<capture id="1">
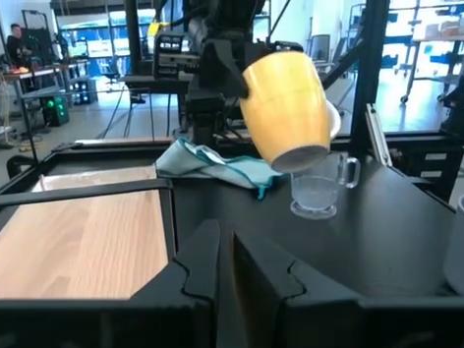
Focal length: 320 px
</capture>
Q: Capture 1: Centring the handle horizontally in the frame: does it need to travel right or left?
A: Left.
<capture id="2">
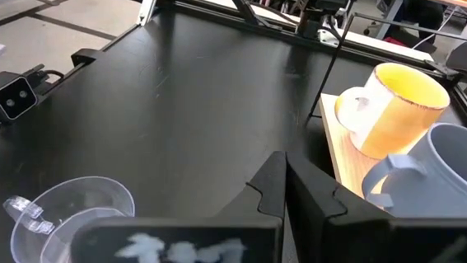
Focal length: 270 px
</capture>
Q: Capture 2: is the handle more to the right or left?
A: Left.
